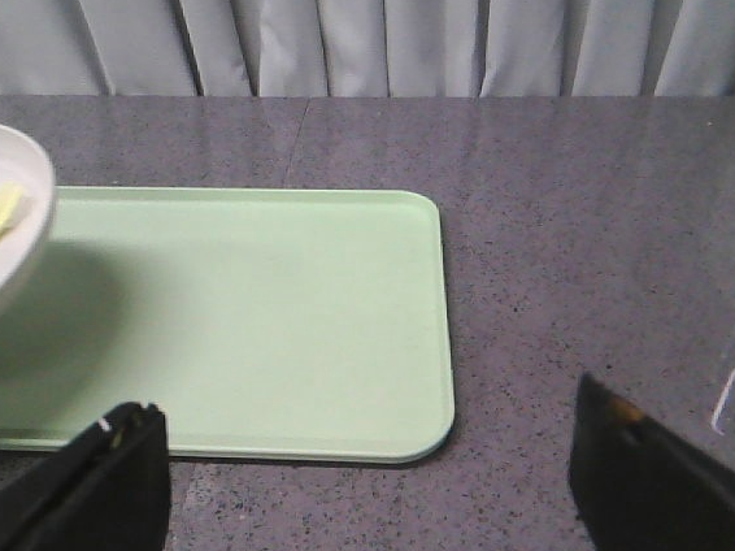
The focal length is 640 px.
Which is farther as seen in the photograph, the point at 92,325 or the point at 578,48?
the point at 578,48

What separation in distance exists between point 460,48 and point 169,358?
483mm

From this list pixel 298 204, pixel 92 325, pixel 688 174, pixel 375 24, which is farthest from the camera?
pixel 375 24

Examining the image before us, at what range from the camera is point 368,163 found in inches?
23.77

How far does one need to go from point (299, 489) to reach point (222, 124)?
1.492ft

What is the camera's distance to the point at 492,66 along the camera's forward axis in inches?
27.87

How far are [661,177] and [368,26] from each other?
33.5 cm

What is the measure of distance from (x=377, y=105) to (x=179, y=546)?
0.52 metres

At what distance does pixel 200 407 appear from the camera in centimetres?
37.1

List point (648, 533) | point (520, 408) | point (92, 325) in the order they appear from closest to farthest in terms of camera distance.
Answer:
point (648, 533) → point (520, 408) → point (92, 325)

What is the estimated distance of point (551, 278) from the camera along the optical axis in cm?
46.5

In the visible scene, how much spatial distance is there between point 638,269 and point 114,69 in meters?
0.59

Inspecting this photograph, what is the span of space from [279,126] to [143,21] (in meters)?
0.19

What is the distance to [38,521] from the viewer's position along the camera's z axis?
0.08 m

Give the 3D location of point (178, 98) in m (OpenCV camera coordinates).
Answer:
(-0.218, -0.205, 0.735)

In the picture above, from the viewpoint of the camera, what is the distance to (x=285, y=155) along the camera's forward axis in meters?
0.62

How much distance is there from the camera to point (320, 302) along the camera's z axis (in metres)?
0.44

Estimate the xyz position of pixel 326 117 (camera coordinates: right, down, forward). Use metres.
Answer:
(-0.044, -0.170, 0.686)

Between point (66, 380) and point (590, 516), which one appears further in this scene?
point (66, 380)

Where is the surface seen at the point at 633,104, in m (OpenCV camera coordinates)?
(0.284, -0.183, 0.694)

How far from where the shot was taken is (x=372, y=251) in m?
0.49

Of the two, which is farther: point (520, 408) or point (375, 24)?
point (375, 24)

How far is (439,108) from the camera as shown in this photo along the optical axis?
2.292 feet
